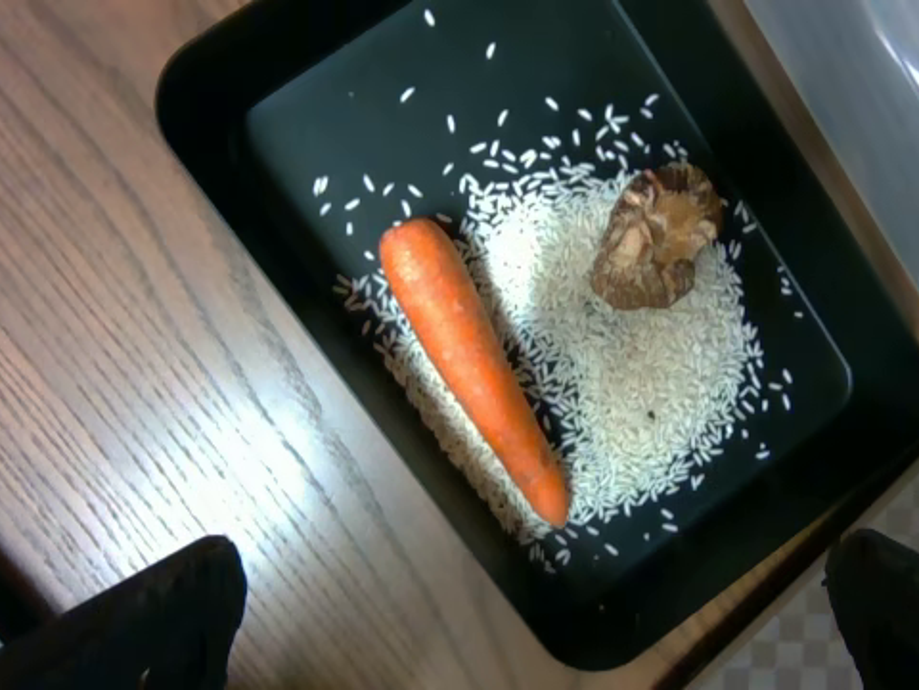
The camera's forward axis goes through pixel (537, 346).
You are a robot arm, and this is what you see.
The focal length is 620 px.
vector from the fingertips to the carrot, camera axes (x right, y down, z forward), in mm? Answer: (-42, -64, 131)
